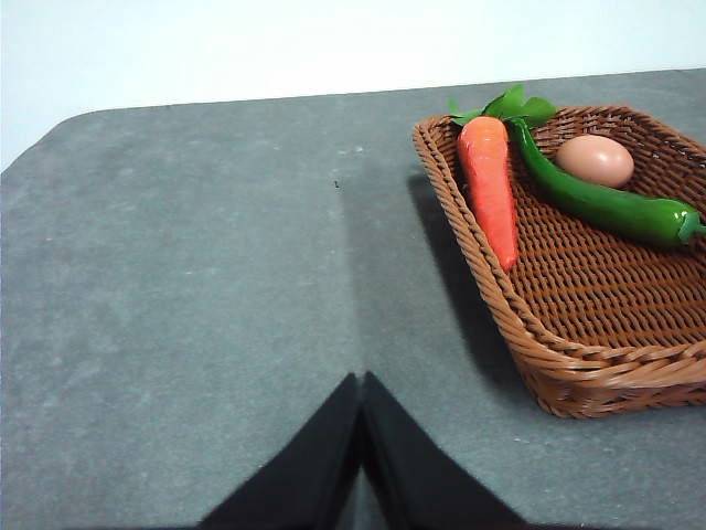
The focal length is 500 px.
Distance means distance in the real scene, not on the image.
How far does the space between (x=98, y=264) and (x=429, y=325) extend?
252 mm

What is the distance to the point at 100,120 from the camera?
0.657 metres

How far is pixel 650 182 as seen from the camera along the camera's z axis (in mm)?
390

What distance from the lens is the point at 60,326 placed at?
32.3 cm

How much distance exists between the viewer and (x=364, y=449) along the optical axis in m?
0.114

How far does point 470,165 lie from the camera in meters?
0.376

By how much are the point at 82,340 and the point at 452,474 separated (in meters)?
0.299

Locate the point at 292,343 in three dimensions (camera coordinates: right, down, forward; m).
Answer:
(-0.041, 0.047, 0.301)

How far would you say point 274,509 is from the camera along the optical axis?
0.069 m

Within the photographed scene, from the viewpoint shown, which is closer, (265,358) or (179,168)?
(265,358)

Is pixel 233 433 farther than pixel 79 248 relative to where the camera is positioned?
No

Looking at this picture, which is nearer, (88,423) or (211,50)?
(88,423)

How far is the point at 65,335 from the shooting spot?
316 mm

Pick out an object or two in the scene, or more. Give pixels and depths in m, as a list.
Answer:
- pale egg [596,160]: 0.394 m
- green pepper [596,204]: 0.361 m
- basket [618,286]: 0.314 m
- carrot [490,188]: 0.356 m

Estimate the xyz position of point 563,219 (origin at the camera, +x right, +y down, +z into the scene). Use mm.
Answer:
(154, -35, 383)

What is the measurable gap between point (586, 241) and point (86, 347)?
336 millimetres

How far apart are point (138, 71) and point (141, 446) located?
575 mm

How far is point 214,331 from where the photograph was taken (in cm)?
31.3
